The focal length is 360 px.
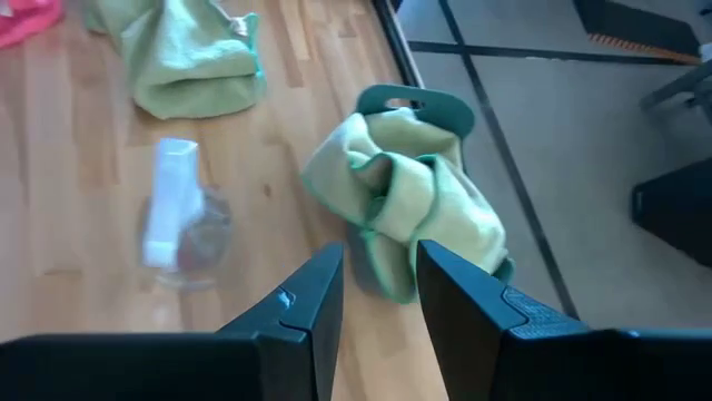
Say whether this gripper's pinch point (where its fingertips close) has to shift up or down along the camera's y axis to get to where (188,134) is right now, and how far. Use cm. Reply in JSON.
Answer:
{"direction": "up", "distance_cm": 10.5}

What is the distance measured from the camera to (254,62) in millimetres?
509

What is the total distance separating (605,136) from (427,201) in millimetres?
2454

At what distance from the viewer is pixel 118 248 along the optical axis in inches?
16.13

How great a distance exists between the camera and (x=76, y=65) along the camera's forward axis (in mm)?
467

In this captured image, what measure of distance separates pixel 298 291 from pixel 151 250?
0.157 m

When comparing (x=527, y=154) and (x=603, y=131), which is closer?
(x=527, y=154)

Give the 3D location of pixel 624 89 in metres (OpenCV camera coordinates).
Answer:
(1.907, -0.772, 2.536)

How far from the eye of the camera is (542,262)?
1.728 m

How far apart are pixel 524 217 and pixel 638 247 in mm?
787

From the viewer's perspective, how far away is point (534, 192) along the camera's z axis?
187.5 centimetres

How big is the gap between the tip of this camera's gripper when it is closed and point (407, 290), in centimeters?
27.0

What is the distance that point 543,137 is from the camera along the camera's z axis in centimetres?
205.4

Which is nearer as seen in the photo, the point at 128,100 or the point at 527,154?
the point at 128,100

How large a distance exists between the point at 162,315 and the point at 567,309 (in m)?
1.806

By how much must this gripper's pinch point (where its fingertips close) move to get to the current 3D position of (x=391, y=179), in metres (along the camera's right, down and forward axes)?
(0.025, -0.038, 0.253)

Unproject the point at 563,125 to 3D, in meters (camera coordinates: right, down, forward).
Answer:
(1.250, -0.441, 2.159)

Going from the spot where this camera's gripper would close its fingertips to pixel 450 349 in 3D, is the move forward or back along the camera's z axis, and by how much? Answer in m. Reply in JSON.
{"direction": "back", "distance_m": 0.026}

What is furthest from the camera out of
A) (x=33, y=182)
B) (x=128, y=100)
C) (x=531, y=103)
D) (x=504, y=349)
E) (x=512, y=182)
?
(x=531, y=103)

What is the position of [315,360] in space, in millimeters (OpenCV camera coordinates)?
(-7, 27, 61)

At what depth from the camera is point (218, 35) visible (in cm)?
51.6

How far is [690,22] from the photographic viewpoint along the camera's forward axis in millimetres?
3290

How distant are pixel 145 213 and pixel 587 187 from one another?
2242mm

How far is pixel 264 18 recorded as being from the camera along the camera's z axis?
0.599m

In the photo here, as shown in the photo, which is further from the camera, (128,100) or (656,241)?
(656,241)

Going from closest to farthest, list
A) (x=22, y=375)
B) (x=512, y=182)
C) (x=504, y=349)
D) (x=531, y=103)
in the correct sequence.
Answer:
(x=22, y=375) < (x=504, y=349) < (x=512, y=182) < (x=531, y=103)

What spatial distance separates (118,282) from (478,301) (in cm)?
44.2
